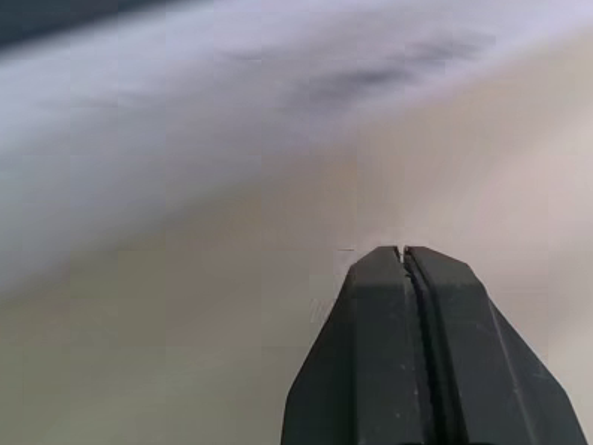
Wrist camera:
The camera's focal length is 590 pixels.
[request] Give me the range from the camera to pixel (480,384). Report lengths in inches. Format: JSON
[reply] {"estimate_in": 2.4}
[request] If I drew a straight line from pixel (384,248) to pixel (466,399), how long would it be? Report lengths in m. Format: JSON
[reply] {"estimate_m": 0.032}
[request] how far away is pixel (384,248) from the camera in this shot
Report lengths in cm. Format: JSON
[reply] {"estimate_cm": 8.8}
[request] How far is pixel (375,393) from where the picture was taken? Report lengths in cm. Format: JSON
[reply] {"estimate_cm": 6.1}
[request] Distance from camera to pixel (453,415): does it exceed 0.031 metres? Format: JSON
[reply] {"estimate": true}
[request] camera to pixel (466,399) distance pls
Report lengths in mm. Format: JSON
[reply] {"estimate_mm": 60}
